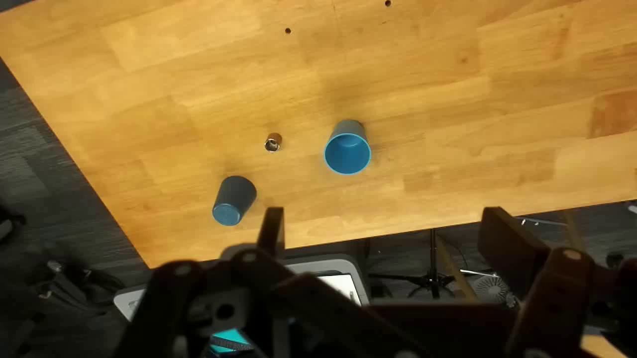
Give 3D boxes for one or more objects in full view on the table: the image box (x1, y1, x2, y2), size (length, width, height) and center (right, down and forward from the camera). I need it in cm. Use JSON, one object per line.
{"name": "small metal socket", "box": [265, 133, 282, 153], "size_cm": [2.6, 2.1, 6.5], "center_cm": [-7.7, -7.4, 65.7]}
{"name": "blue cup", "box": [324, 120, 371, 175], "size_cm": [7.8, 7.5, 8.4], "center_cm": [5.5, -6.2, 63.4]}

